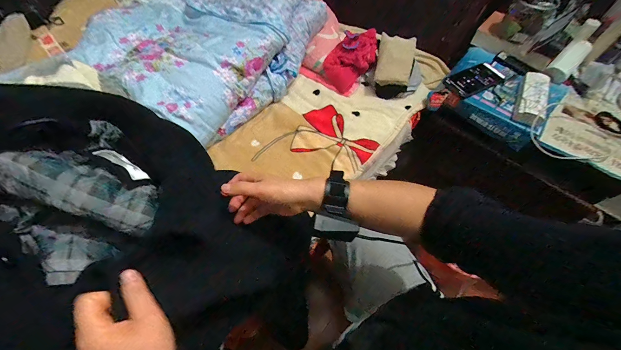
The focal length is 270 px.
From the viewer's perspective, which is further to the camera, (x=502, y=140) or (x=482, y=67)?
(x=482, y=67)

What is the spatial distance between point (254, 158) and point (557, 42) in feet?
2.884

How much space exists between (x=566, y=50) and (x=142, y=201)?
1098 millimetres

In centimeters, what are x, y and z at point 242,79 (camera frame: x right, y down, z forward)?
(-16.8, -23.5, 67.5)

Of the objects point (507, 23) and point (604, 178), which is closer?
point (604, 178)

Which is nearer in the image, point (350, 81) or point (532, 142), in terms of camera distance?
point (532, 142)

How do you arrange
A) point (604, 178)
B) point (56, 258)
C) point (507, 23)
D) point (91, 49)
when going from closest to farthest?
point (56, 258) < point (604, 178) < point (91, 49) < point (507, 23)

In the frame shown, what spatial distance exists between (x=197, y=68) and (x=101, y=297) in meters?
0.512

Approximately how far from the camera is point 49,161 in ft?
1.239

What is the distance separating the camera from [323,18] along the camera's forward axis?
0.791 metres

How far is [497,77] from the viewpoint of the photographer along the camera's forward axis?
2.400 ft

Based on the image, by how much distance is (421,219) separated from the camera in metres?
0.406

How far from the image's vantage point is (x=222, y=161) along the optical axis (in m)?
0.682

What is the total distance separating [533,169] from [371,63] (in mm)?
492

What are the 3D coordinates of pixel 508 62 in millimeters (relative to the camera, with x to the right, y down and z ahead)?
(546, -309, 753)

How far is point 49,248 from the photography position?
1.239 ft

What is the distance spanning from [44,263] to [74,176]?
0.121m

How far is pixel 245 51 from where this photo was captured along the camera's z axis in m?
0.659

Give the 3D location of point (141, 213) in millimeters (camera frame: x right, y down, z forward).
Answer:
(-252, 58, 408)

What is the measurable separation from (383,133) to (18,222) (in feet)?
2.421

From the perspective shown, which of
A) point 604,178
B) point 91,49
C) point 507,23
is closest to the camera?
point 604,178

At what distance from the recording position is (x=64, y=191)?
14.26 inches

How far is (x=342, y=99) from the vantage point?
2.590 feet
